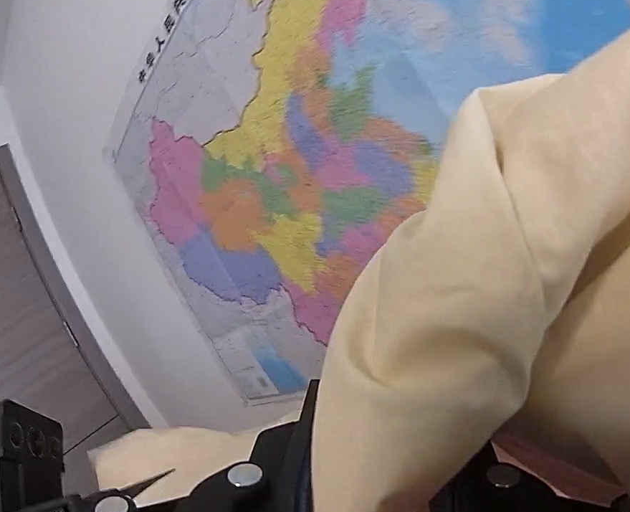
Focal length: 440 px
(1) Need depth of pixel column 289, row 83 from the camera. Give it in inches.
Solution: Around 19.5 inches.
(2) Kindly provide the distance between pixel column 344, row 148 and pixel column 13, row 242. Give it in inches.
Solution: I'd say 56.2 inches.
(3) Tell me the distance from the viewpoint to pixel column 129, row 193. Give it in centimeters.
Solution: 89.0 centimeters from the camera.
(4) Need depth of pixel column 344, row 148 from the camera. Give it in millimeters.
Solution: That's 481 millimeters.
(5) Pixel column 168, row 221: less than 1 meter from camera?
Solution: Yes
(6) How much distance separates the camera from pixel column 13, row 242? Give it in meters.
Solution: The depth is 1.337 meters.
